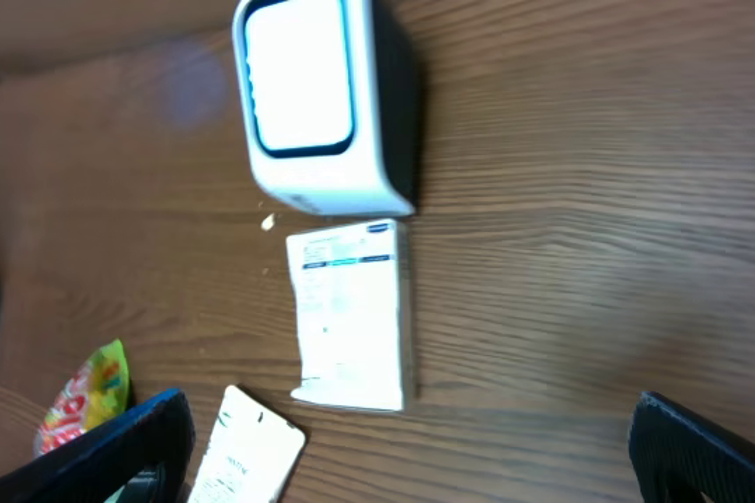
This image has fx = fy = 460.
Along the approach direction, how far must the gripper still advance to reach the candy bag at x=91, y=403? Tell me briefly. 209 mm from the fingertips.
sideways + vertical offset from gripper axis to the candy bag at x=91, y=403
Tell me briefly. It's 261 mm left and 196 mm down.
